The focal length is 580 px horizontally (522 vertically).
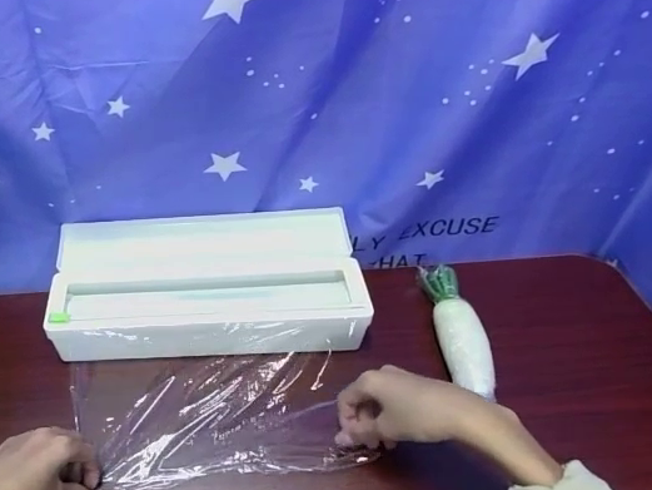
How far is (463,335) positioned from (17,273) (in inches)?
20.73

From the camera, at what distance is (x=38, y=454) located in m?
0.425

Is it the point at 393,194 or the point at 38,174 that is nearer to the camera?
the point at 38,174

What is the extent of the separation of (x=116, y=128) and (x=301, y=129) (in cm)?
19.8

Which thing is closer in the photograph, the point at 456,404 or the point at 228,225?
the point at 456,404

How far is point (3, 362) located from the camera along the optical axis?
1.973 ft

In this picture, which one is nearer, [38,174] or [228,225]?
[38,174]

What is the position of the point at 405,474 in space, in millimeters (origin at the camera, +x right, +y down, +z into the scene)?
(72, 238, 572)

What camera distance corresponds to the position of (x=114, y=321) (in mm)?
573

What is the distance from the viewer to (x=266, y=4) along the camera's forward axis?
0.489 meters

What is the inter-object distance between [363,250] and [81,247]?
33.5 cm

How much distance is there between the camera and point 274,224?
0.696 meters

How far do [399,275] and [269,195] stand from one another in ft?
0.687

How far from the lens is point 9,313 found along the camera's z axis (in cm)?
64.4

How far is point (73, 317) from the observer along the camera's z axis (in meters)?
0.571

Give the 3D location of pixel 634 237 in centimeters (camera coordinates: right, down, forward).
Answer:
(33.8, -0.7, 78.6)

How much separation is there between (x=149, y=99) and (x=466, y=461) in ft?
1.569

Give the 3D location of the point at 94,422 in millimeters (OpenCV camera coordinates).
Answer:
(-227, 198, 542)

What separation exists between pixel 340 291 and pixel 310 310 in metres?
0.044

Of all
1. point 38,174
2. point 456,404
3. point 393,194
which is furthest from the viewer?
point 393,194

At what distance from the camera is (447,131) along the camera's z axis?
63.1 cm

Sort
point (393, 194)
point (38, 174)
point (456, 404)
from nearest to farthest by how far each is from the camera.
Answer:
point (456, 404)
point (38, 174)
point (393, 194)

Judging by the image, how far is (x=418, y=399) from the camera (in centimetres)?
48.9
